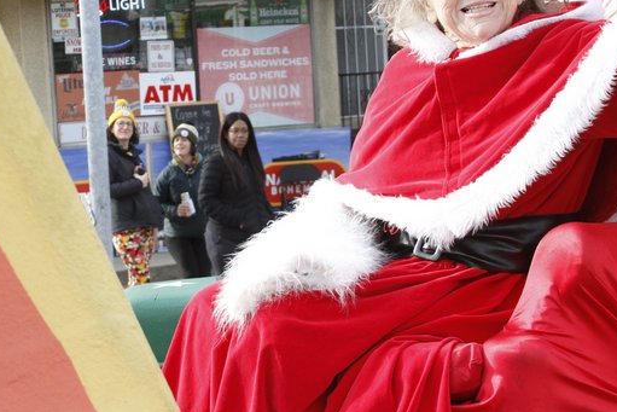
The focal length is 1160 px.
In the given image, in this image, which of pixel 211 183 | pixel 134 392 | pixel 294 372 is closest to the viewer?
pixel 134 392

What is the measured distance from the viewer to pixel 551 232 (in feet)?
9.31

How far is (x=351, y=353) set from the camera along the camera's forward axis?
2.86 metres

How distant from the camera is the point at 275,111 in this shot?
500 inches

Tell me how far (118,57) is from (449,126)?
30.0 feet

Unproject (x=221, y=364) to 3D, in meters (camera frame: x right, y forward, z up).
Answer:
(-0.23, 3.01, -0.41)

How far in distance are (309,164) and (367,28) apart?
2120 millimetres

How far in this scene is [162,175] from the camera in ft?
27.9

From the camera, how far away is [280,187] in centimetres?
1208

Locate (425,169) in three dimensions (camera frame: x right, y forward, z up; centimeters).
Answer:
(32, 323, 10)

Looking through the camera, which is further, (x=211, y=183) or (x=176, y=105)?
(x=176, y=105)

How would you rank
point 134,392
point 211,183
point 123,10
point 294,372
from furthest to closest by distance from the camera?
point 123,10 → point 211,183 → point 294,372 → point 134,392

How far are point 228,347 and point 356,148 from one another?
0.89 meters

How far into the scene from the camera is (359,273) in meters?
3.00

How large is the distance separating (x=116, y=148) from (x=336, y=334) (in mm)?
5839

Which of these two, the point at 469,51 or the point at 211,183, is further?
the point at 211,183

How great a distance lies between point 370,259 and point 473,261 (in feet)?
0.90

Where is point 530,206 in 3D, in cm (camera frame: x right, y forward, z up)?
(57, 304, 0)

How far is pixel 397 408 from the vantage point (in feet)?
8.82

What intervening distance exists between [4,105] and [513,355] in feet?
5.94

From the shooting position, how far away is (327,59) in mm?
12892

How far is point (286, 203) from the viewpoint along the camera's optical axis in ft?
39.2

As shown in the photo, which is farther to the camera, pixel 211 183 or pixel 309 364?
pixel 211 183
